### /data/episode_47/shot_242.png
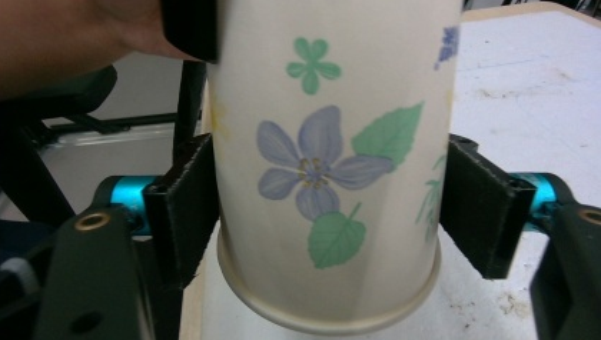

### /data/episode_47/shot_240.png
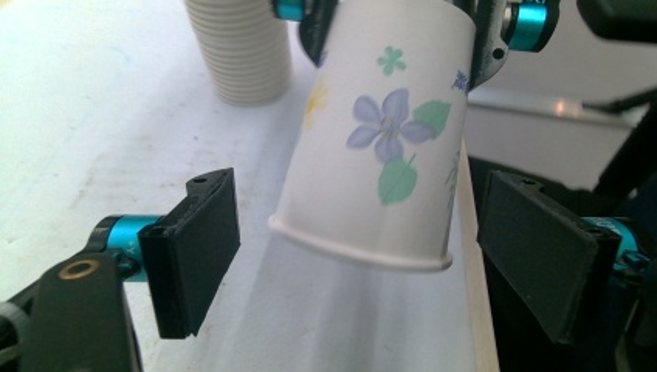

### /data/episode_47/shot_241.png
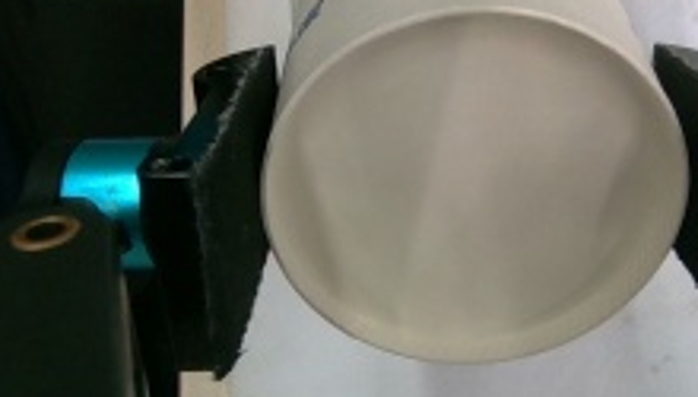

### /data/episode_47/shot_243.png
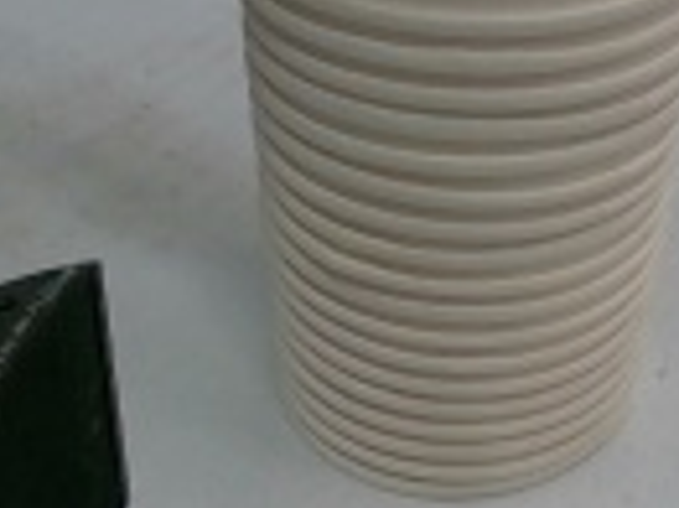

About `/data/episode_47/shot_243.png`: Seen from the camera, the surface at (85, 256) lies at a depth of 0.262 m.
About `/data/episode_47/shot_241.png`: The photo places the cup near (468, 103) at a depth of 0.079 m.
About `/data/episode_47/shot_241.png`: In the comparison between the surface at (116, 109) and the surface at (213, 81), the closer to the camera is the surface at (213, 81).
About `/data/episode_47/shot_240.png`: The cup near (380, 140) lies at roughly 0.100 m from the camera.
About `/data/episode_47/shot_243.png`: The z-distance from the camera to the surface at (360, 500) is 0.202 m.
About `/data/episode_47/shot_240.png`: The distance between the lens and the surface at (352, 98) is 0.103 m.
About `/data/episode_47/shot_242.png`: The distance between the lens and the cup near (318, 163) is 0.072 m.
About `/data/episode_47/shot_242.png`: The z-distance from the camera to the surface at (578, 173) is 0.238 m.
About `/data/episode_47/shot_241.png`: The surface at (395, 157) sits 0.084 m from the camera.
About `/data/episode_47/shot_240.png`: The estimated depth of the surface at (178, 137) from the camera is 0.268 m.
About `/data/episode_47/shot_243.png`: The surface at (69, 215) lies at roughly 0.275 m from the camera.
